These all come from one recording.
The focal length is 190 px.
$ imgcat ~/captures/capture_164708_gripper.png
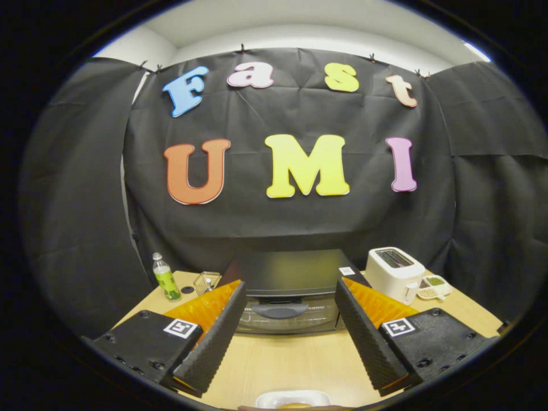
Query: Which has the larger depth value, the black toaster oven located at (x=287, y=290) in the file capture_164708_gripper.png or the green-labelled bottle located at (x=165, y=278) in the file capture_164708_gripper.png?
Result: The green-labelled bottle
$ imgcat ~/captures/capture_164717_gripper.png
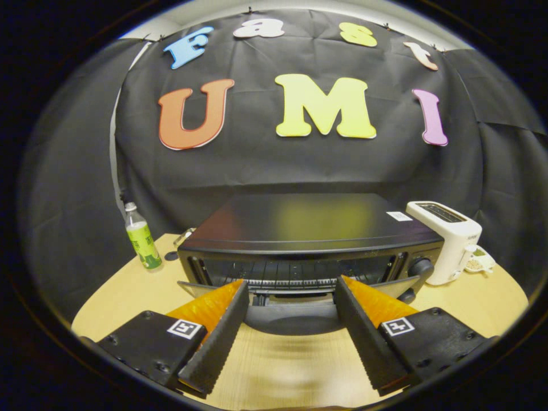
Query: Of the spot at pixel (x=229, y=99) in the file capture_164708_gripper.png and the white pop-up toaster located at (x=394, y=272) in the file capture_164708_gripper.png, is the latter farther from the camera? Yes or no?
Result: No
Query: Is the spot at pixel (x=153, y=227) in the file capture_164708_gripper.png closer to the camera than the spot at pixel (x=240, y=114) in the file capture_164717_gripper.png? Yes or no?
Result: No
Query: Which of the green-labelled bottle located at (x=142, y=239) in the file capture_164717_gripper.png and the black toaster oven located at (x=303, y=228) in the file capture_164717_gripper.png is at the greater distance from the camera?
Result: The green-labelled bottle
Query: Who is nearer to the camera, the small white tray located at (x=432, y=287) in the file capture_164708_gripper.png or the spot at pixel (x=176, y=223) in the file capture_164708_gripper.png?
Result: The small white tray located at (x=432, y=287) in the file capture_164708_gripper.png
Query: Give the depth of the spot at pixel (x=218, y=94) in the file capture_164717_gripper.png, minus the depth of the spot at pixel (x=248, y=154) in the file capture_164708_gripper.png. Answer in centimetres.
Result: -21.6 centimetres
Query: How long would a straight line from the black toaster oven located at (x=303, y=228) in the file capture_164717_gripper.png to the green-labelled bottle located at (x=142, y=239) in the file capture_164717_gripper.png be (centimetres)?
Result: ~38.1 centimetres
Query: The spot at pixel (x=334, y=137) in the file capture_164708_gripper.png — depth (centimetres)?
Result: ~75.9 centimetres
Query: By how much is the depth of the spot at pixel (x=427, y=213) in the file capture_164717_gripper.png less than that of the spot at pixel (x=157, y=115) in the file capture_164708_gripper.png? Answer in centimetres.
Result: 41.4 centimetres
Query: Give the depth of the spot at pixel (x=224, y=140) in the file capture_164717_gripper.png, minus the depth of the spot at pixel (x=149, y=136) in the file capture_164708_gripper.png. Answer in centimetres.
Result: -14.9 centimetres
